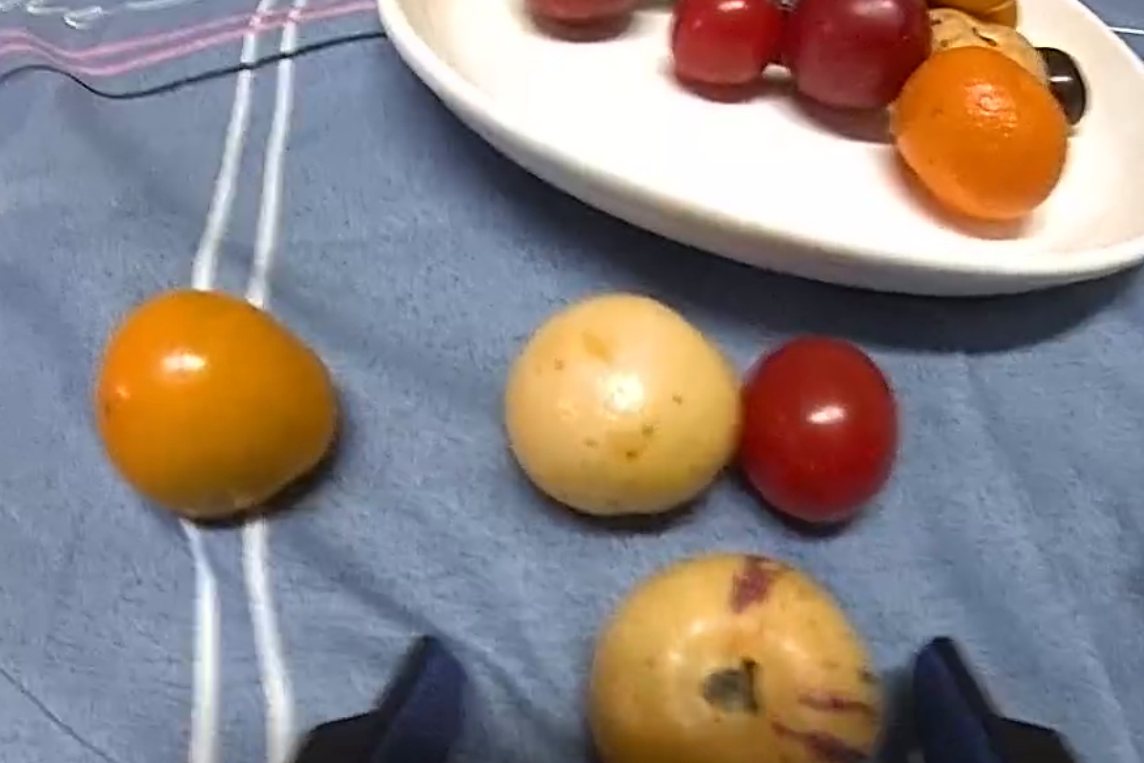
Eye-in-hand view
Q: If we want the pale striped fruit seen at (731,690) and the orange fruit seen at (211,399) less likely to touch, which way should the pale striped fruit seen at (731,690) be nudged sideways in the picture, right or left?
[A] left
[B] right
A: B
Q: If the red tomato seen at (816,427) and the orange fruit seen at (211,399) swapped places, which one would move leftward in the picture, the red tomato seen at (816,427) or the orange fruit seen at (211,399)?
[A] the red tomato
[B] the orange fruit
A: A
Q: If the red tomato seen at (816,427) is towed to the right on screen, is it being pulled toward the cream fruit seen at (619,403)?
[A] no
[B] yes
A: A
